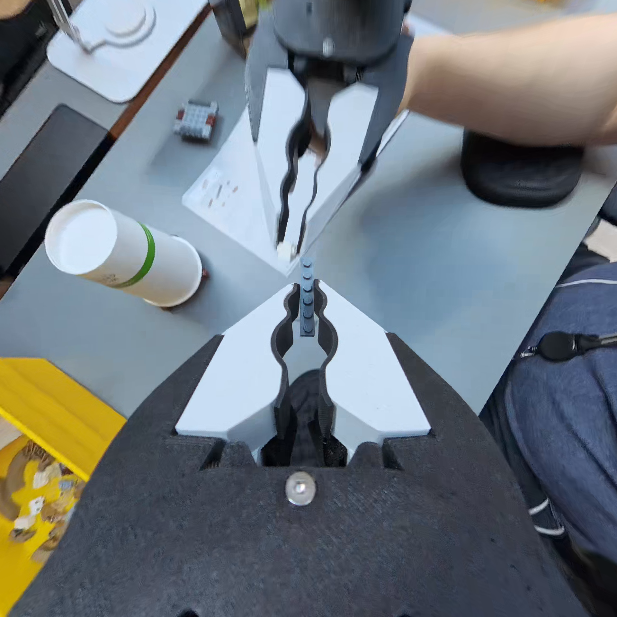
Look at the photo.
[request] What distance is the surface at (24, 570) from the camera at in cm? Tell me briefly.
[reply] 28.6 cm, roughly.
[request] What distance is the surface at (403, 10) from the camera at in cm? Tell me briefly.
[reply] 14.3 cm, roughly.
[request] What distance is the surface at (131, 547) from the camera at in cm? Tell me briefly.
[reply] 4.3 cm, roughly.
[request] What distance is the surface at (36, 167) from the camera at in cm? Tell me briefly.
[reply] 36.4 cm, roughly.
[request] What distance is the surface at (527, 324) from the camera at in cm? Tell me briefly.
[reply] 29.4 cm, roughly.
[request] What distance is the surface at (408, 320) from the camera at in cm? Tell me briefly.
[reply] 30.4 cm, roughly.
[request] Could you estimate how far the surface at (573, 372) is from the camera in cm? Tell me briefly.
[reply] Its depth is about 25.9 cm.
